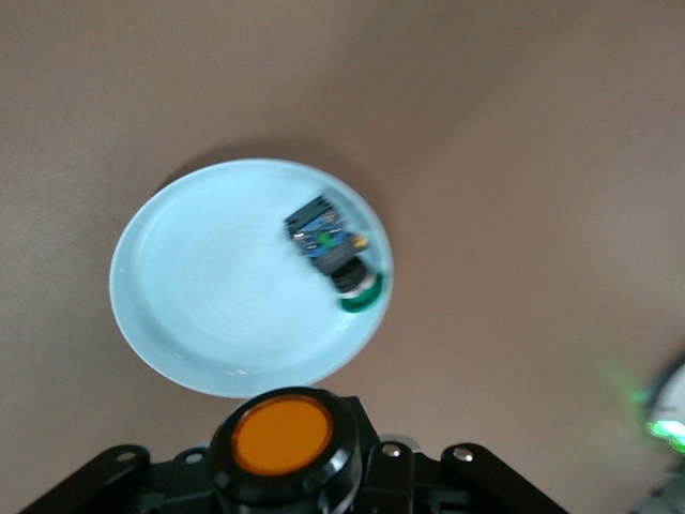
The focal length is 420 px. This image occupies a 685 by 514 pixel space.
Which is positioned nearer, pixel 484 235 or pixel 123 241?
pixel 123 241

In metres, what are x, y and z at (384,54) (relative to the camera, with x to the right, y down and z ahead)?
(0.023, -0.125, 0.249)

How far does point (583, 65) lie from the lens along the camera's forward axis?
284 mm

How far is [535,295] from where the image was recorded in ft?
1.221

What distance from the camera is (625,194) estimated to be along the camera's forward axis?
34.5 centimetres

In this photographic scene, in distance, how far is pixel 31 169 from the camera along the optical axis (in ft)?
0.755

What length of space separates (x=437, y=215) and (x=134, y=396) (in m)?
0.268

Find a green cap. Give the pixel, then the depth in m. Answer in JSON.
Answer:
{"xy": [363, 297], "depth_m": 0.287}

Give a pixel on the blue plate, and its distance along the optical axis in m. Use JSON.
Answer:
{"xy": [214, 288], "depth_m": 0.289}

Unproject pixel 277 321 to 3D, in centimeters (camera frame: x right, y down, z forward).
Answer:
(-5.2, 4.6, 31.5)

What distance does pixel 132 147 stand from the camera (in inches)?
9.36

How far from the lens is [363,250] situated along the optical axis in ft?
0.889

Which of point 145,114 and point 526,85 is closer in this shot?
point 145,114

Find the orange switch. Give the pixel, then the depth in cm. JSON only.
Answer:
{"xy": [285, 437], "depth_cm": 9.8}

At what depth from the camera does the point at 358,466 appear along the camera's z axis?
0.097 metres

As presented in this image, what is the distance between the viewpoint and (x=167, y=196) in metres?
0.245

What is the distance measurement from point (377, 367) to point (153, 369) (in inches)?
7.13

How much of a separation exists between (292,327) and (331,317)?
3.1 centimetres

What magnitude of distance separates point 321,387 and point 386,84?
24.7 centimetres

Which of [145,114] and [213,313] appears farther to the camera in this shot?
[213,313]
